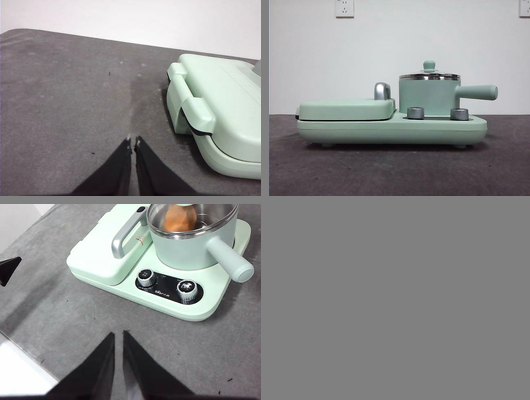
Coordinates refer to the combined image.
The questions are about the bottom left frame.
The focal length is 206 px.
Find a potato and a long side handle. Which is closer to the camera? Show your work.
Potato: pixel (179, 218), depth ≈ 37.8 cm
Long side handle: pixel (229, 259), depth ≈ 30.5 cm
Depths: 30.5 < 37.8
Closer to the camera: long side handle
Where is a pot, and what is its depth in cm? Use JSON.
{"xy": [192, 244], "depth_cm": 34.7}
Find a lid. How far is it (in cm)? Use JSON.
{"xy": [192, 208], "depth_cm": 37.8}
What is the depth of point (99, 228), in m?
0.541
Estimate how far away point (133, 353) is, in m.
0.093
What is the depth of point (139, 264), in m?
0.455
